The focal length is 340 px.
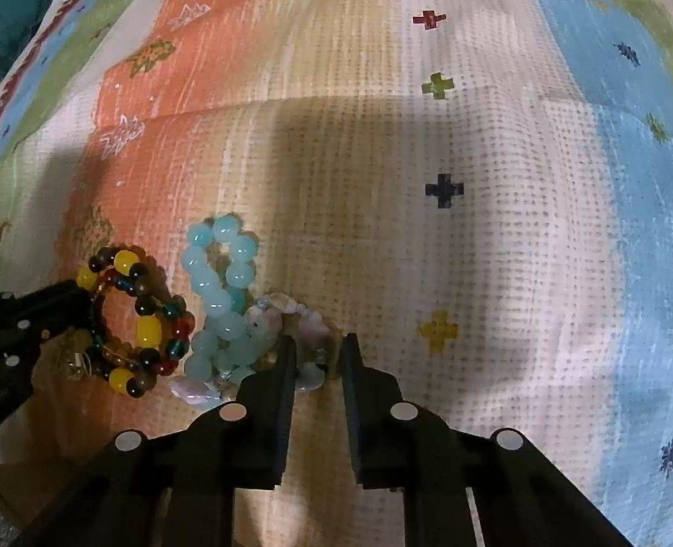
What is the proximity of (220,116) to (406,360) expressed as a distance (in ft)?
0.50

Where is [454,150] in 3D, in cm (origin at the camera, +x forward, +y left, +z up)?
(13.7, -5.2, 5.4)

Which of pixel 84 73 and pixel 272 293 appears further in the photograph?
pixel 84 73

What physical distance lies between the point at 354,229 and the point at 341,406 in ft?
0.23

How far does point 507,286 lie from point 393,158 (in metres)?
0.07

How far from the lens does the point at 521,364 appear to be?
4.47 inches

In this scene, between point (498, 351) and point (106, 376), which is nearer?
point (498, 351)

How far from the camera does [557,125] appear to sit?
12.8 cm

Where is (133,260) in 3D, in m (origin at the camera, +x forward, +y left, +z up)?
(0.144, 0.097, 0.006)

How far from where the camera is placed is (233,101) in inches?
6.53

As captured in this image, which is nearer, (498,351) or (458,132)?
(498,351)

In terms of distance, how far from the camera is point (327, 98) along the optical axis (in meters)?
0.15

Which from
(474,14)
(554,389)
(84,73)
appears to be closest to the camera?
(554,389)

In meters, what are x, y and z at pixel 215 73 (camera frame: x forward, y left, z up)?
(0.175, 0.073, 0.122)

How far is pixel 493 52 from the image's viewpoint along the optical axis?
143 millimetres

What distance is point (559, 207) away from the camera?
0.12m

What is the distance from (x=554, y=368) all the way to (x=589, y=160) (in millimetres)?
96

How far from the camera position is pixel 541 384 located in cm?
11.0

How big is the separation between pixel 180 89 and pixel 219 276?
5.13 inches

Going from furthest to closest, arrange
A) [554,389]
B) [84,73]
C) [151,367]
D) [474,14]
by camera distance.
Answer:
1. [84,73]
2. [474,14]
3. [151,367]
4. [554,389]

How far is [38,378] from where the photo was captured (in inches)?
5.63

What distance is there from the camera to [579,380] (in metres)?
0.11

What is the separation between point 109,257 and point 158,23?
0.23 meters
